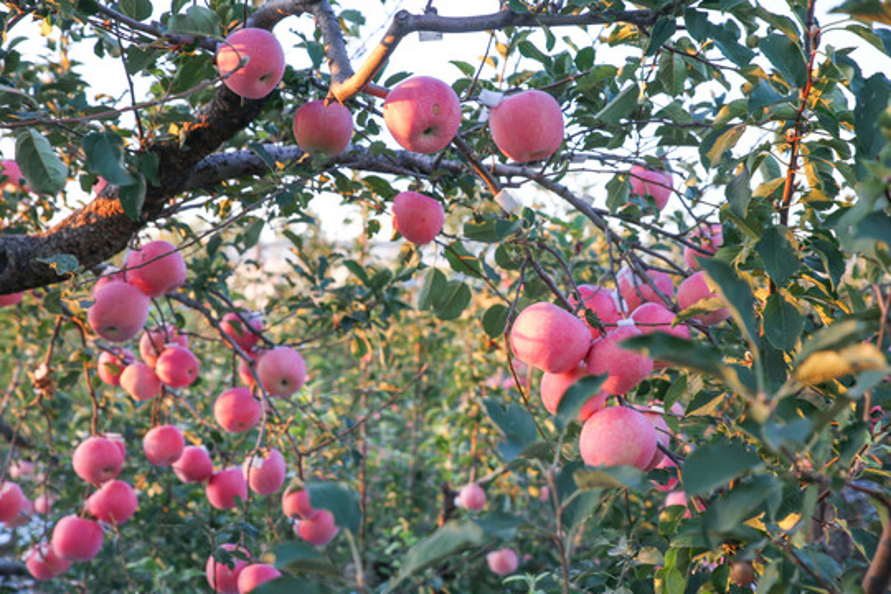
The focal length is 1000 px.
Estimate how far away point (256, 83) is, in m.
1.306
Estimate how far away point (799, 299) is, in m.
1.080
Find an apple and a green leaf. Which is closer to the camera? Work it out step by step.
Apple: pixel (550, 339), depth ≈ 112.5 cm
Green leaf: pixel (716, 466), depth ≈ 75.9 cm
Comparison: 75.9 < 112.5
Answer: green leaf
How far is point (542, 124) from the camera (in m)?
1.294
